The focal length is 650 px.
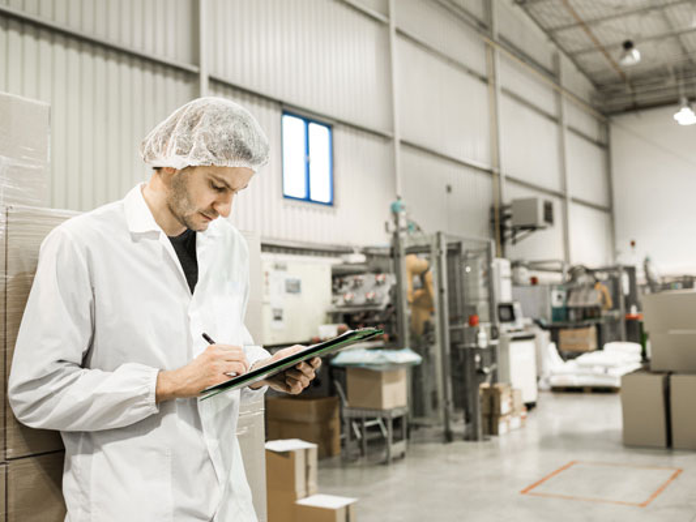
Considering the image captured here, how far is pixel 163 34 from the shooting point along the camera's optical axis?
545cm

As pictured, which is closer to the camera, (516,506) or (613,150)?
(516,506)

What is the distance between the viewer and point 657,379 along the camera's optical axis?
5076 millimetres

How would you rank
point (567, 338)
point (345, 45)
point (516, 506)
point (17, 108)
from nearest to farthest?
1. point (17, 108)
2. point (516, 506)
3. point (345, 45)
4. point (567, 338)

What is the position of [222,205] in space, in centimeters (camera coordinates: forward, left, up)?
(141, 27, 12)

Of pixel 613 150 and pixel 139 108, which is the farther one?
pixel 613 150

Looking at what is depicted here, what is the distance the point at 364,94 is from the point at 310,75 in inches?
38.8

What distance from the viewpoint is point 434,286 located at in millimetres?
6187

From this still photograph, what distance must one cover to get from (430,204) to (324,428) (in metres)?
4.16

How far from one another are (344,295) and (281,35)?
106 inches

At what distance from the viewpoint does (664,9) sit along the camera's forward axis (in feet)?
37.9

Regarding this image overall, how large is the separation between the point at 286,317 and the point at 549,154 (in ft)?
28.2

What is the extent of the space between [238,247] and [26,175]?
503 millimetres

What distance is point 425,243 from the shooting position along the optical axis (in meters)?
6.30

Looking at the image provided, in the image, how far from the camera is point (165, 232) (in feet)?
4.67

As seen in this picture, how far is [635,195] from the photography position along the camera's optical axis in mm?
15798

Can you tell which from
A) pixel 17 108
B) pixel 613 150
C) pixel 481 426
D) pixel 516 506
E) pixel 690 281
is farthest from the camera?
pixel 613 150

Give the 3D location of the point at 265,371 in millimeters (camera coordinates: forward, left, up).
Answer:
(1193, 150, -201)

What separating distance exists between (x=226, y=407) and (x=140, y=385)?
264 millimetres

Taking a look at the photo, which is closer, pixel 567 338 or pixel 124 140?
pixel 124 140

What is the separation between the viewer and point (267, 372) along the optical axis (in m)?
1.21

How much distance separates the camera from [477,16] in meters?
10.4

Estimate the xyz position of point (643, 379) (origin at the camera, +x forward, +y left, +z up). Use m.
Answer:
(5.16, -2.33, -0.93)
